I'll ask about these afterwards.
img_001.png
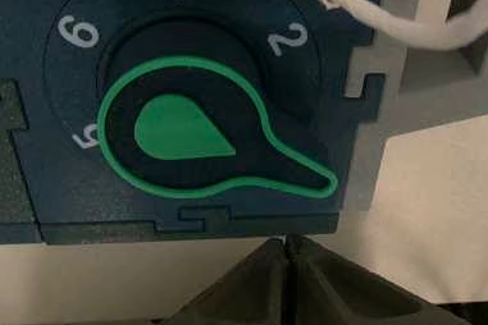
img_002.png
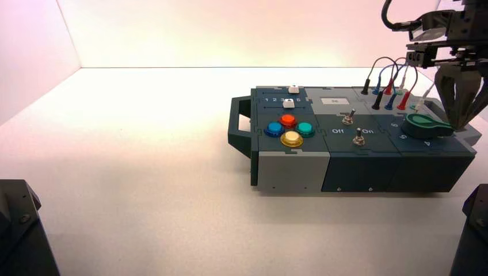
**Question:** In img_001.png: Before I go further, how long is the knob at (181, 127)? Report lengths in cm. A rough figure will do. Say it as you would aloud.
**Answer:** five centimetres

